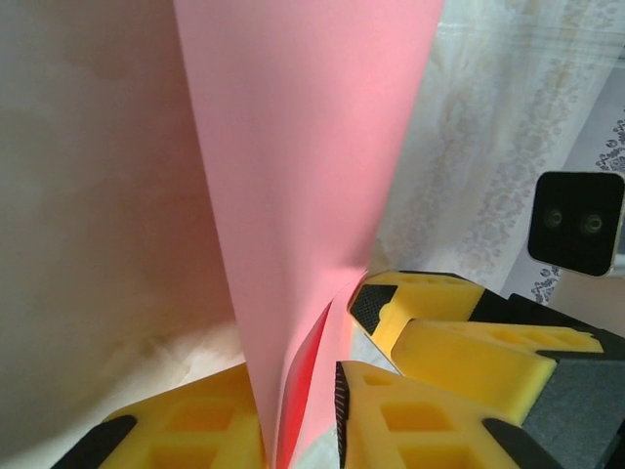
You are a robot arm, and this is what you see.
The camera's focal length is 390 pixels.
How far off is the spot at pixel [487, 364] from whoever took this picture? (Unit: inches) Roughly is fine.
about 4 inches
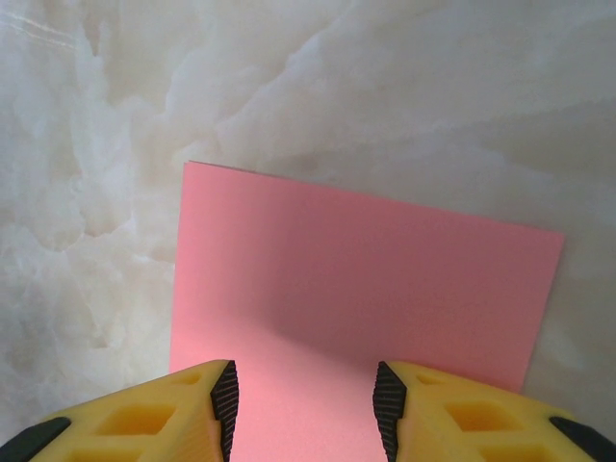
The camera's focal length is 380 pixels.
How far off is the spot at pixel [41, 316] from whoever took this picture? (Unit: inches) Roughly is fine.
about 7 inches
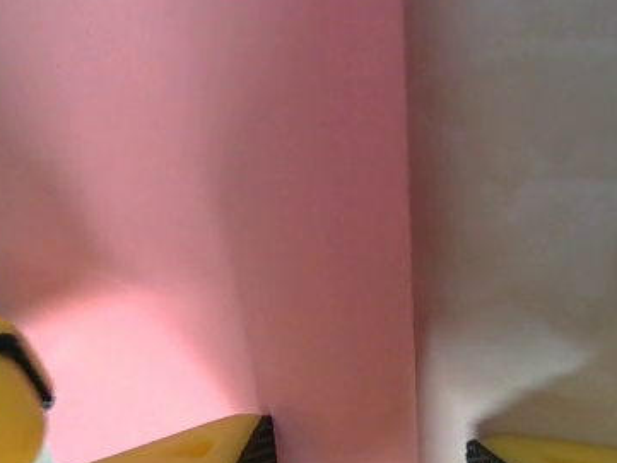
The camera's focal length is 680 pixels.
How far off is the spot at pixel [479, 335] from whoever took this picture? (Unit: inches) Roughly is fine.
about 3 inches
